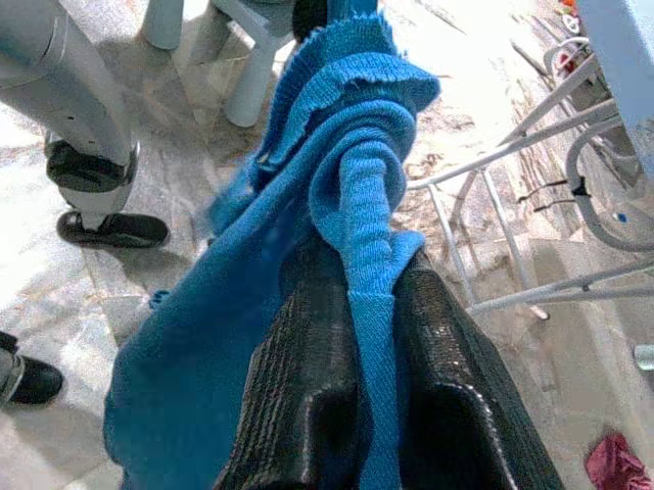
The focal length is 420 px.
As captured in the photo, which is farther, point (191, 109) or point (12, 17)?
point (191, 109)

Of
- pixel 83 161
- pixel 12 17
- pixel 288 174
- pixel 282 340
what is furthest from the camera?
pixel 83 161

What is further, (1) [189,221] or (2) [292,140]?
(1) [189,221]

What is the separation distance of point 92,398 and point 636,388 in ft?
4.642

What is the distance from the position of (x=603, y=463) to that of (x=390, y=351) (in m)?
1.320

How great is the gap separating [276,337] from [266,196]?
0.137 ft

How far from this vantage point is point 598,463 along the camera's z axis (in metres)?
1.046

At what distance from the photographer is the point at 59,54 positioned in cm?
30.5

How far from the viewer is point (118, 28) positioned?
3.029ft

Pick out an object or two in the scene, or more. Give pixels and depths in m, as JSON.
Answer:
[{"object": "gathered cloth", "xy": [369, 245], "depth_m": 0.072}]

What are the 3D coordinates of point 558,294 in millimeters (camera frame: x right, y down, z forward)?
(472, 106, 843)

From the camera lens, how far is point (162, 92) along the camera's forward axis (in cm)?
92.0

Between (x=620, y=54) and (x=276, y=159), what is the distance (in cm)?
44.0

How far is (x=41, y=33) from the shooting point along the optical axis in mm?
286

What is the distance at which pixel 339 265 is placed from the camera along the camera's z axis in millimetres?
77

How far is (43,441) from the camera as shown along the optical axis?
0.661 metres

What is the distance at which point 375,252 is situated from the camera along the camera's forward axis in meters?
0.072

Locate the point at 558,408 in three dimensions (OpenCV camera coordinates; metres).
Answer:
(0.596, 0.432, 1.064)
